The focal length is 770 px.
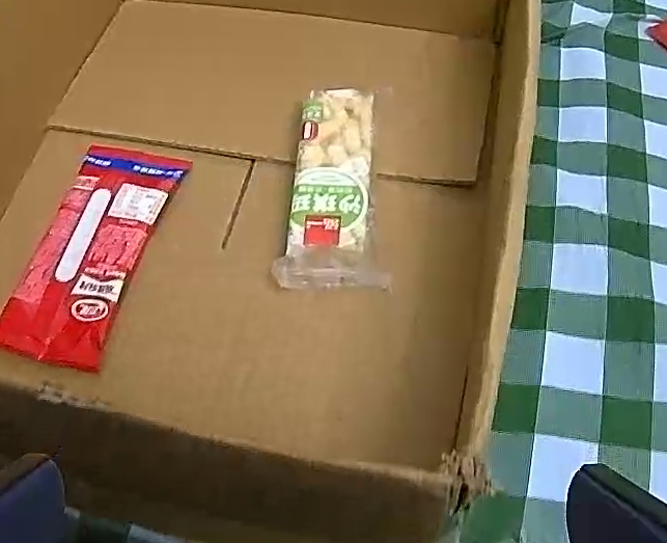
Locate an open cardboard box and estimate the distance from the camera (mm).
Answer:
[517, 170], 300 mm

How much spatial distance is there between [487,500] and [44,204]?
29.3cm

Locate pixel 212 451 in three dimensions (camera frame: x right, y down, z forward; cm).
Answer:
(-4.0, 5.9, 24.9)

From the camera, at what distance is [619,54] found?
52.0 cm

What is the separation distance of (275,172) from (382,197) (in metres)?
0.063

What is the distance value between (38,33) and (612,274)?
365 mm

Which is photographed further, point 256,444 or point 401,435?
point 401,435

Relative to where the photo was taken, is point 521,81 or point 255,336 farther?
point 255,336

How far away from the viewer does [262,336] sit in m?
0.378

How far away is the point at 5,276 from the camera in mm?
401

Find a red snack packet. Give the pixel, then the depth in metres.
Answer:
(88, 255), 0.394 metres

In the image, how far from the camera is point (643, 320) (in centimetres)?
39.7

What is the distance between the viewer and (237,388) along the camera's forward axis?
0.362m

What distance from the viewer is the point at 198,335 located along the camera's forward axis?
0.379 metres

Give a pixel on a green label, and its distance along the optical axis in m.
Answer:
(335, 188), 0.392 m

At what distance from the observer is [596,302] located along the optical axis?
407mm

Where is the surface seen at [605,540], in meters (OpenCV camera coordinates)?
(0.044, 0.043, 0.113)

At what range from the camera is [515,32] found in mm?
400

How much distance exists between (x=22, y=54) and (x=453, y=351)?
29.7cm
